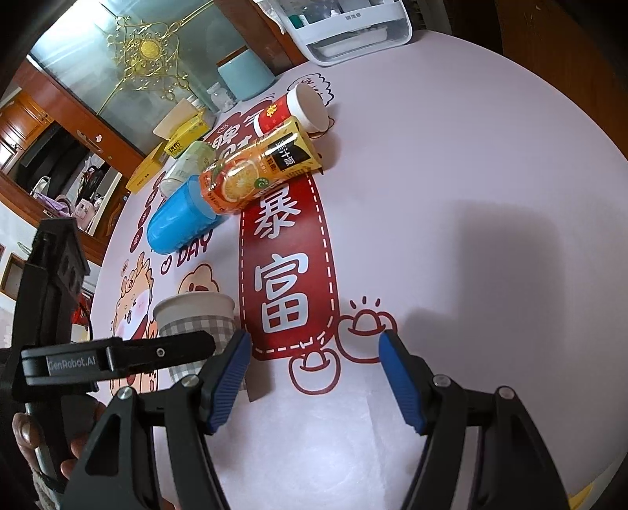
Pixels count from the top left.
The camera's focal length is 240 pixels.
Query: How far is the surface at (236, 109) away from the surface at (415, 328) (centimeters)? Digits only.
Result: 60.7
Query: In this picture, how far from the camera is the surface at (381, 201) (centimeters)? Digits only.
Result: 19.0
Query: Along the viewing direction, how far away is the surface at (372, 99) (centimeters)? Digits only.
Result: 26.2
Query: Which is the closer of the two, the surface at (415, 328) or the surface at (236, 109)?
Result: surface at (415, 328)
